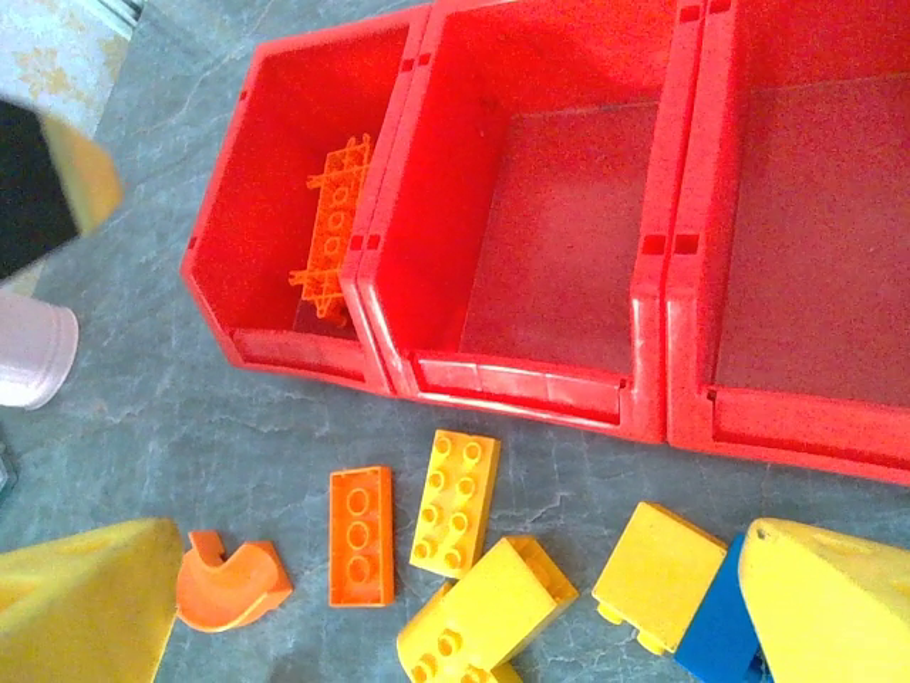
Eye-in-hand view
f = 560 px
Image up/down needed from the gripper's centerline for the smooth-faced yellow block seen at <661, 568>: Down.
the blue brick in-plane gripper correction: 0.082 metres right, 0.094 metres down.
the blue brick along-axis offset from fingertips: 0.047 metres.
the smooth-faced yellow block seen at <661, 568> forward distance from tips along the gripper's axis: 0.068 metres.
the smooth-faced yellow block seen at <661, 568> horizontal side vs hand: Right.
